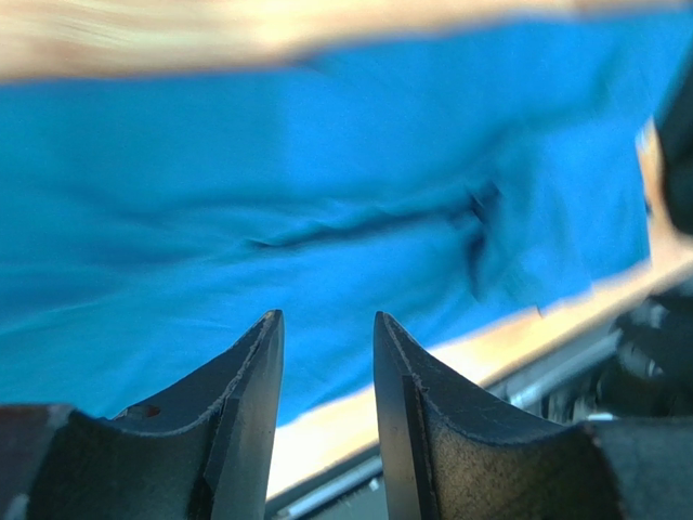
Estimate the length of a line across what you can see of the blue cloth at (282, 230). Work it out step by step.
Actual size ≈ 19.0 cm
Opposite edges: (263, 71), (305, 410)
Apparent size = √((305 - 263)² + (410 - 71)²) = 342 px
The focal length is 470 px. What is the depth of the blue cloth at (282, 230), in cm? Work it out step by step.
Distance from the camera = focal length · actual size / apparent size = 470 · 19.0 / 342 = 26.1 cm
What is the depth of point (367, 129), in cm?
25.8
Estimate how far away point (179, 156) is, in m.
0.210
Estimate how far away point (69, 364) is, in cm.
21.2
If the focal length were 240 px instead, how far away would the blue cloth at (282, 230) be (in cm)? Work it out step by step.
Distance from the camera = focal length · actual size / apparent size = 240 · 19.0 / 342 = 13.3 cm
